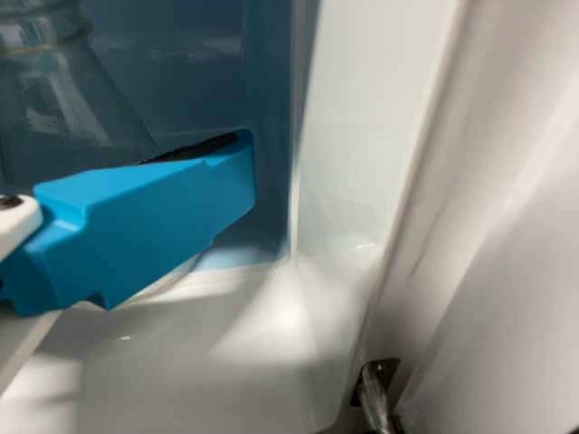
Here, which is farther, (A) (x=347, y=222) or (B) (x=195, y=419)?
(B) (x=195, y=419)

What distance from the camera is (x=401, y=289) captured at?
91 millimetres

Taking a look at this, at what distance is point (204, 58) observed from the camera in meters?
0.247

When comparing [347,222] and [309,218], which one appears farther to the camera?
[309,218]

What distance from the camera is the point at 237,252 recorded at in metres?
0.206

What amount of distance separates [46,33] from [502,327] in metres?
0.148

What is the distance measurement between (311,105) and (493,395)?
0.089 m

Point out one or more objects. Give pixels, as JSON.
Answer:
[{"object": "glass flask", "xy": [63, 90]}]

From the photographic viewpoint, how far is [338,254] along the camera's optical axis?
0.113 metres

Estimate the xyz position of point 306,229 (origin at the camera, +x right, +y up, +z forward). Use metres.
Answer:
(0.008, -0.004, 0.154)

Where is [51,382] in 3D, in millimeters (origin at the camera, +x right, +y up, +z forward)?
(-95, -67, 161)

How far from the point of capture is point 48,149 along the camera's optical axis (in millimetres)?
145

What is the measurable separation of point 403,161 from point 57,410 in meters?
0.162

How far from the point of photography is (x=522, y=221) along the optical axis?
62 mm

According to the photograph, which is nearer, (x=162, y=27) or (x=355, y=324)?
(x=355, y=324)

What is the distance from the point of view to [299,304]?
0.591 feet

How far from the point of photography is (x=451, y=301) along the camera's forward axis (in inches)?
3.23

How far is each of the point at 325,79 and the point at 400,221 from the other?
0.161 feet
